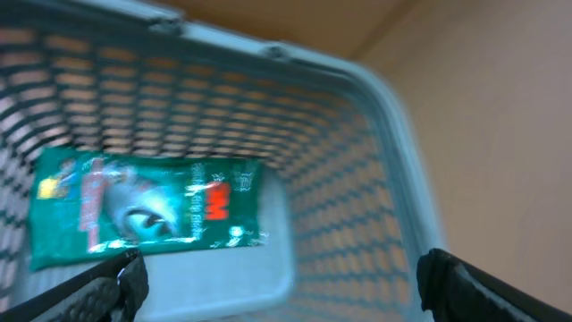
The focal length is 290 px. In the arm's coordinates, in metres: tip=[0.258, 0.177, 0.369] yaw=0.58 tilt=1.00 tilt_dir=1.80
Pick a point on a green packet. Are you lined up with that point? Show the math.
Green packet: at (143, 210)
Spot straight below the gripper: (157, 290)
Offset right in the image ≈ -0.037 m
Offset up in the image ≈ 0.096 m
Image right, in the arm's axes = (cos(yaw), sin(yaw)) = (cos(0.58), sin(0.58)) = (0.836, 0.548)
Image up, in the arm's axes = (-sin(yaw), cos(yaw)) = (-0.548, 0.836)
Move = offset right × image right + offset up × image up = -0.037 × (0.836, 0.548) + 0.096 × (-0.548, 0.836) = (-0.084, 0.060) m
Goal = tip + move = (0.258, 0.177) + (-0.084, 0.060) = (0.174, 0.237) m
Distance to move = √((-0.084)² + 0.060²) = 0.103 m
Lined up (within 0.02 m)? 0.103 ≥ 0.02, so no
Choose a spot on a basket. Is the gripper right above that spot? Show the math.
Basket: at (392, 161)
Spot straight below the gripper: (157, 290)
Offset right in the image ≈ 0.204 m
Offset up in the image ≈ 0.136 m
Image right, in the arm's axes = (cos(yaw), sin(yaw)) = (cos(0.58), sin(0.58)) = (0.836, 0.548)
Image up, in the arm's axes = (-sin(yaw), cos(yaw)) = (-0.548, 0.836)
Move = offset right × image right + offset up × image up = 0.204 × (0.836, 0.548) + 0.136 × (-0.548, 0.836) = (0.096, 0.225) m
Goal = tip + move = (0.258, 0.177) + (0.096, 0.225) = (0.354, 0.402) m
Distance to move = √(0.096² + 0.225²) = 0.245 m
Lined up (within 0.02 m)? 0.245 ≥ 0.02, so no
